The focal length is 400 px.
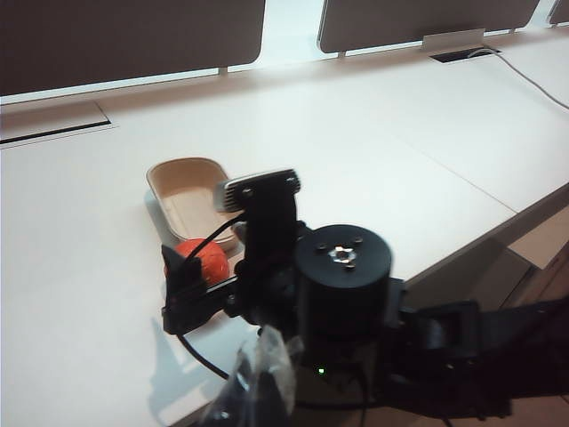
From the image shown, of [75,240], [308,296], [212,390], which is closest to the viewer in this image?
[308,296]

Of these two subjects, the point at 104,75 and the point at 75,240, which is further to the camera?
the point at 104,75

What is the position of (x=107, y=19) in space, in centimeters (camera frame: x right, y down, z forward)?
(-34.3, -36.3, 75.2)

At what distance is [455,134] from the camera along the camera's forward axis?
927mm

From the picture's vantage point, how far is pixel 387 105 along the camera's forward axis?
3.289ft

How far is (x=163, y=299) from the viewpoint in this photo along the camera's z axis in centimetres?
48.6

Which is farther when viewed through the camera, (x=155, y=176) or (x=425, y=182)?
(x=425, y=182)

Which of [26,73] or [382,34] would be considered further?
[382,34]

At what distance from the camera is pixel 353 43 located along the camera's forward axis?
1.191 metres

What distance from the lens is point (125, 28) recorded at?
2.573 feet

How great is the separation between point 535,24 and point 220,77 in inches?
69.51

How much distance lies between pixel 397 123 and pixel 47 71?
0.722 metres

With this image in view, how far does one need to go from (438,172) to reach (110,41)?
2.247 ft

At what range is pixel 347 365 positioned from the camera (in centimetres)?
25.8

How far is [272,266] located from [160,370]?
0.192 metres

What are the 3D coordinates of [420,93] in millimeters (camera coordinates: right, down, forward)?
(342, -323, 1082)

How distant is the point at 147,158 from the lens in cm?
69.5

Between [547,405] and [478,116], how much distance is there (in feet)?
3.168

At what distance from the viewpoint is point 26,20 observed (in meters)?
0.677

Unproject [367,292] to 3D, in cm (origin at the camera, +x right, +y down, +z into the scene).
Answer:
(4.3, 4.4, 23.0)

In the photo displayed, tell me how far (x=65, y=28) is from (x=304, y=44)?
72.3cm

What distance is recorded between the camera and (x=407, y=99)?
104.4 cm

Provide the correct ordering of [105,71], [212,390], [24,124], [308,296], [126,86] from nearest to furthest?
[308,296] → [212,390] → [24,124] → [105,71] → [126,86]
